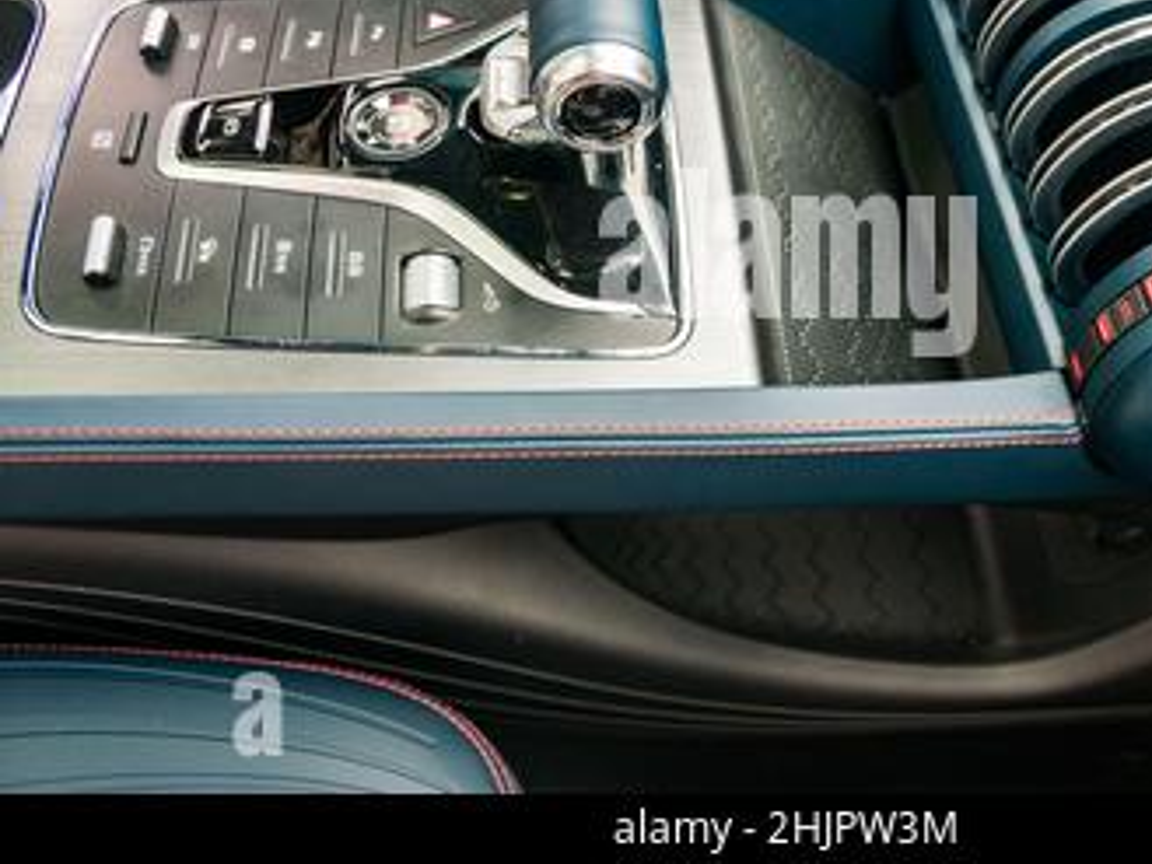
What's the spatial distance between the chrome ring seen at (1094, 54) and the gear selector lever seen at (593, 15)? Give it in centimetres. A rough figure will do. Leave out the unit.
=> 20
